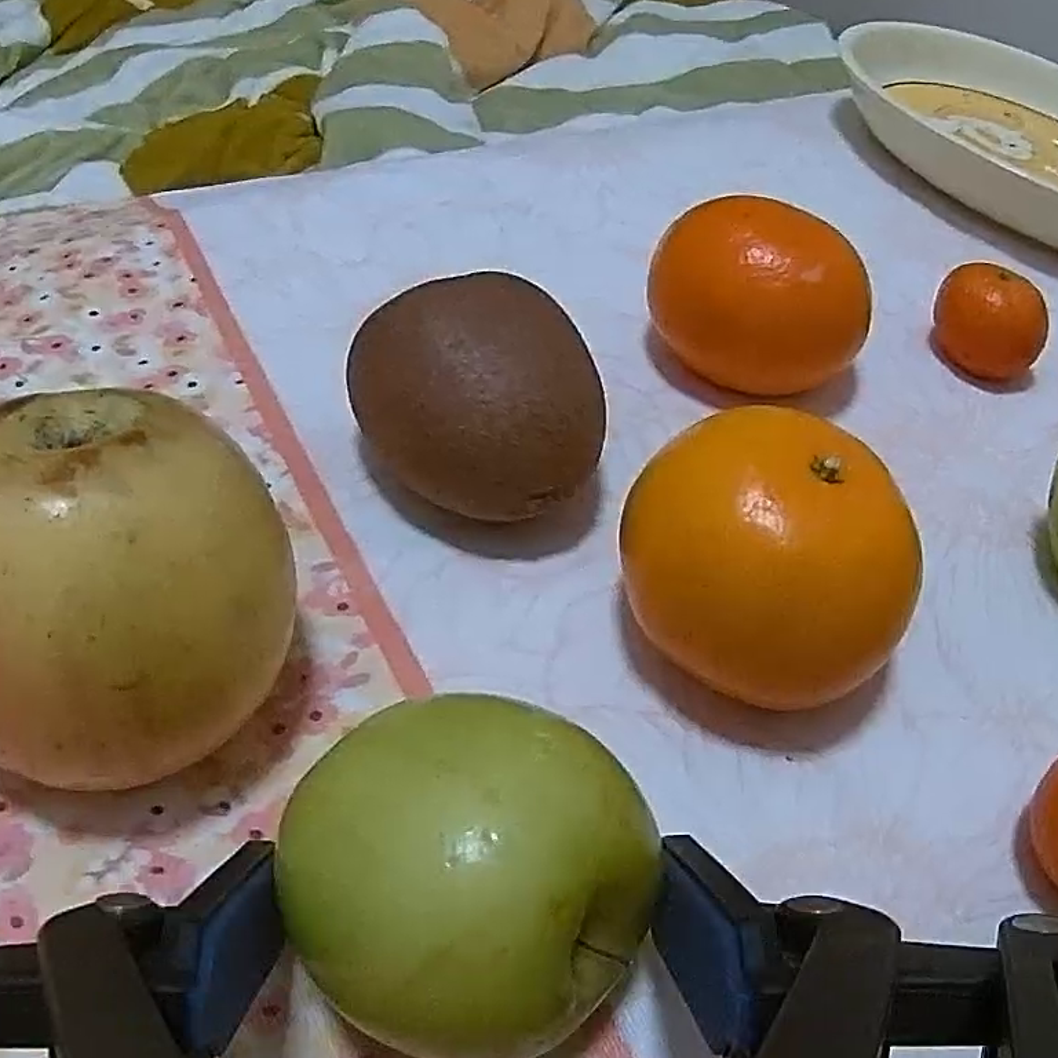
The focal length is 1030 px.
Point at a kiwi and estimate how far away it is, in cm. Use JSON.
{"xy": [474, 393], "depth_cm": 20.5}
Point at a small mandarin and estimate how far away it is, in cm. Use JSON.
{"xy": [993, 317], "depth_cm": 25.9}
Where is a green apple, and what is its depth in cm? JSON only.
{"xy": [470, 868], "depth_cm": 12.3}
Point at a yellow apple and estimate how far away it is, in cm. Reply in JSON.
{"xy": [91, 587], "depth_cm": 14.6}
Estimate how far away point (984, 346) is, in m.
0.263
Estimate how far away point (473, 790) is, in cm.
12.8
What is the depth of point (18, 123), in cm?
69.5
